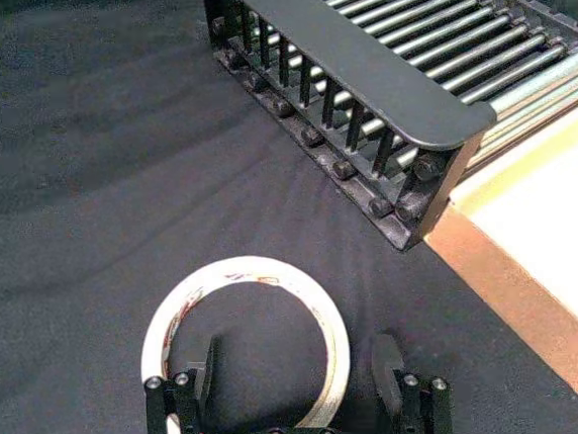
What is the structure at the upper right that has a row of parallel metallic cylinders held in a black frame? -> It appears to be a small roller conveyor.
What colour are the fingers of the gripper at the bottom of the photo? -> Black
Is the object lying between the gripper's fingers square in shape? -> No, the object between the gripper's fingers is shaped like a round ring.
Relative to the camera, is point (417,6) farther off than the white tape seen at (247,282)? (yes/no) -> Yes
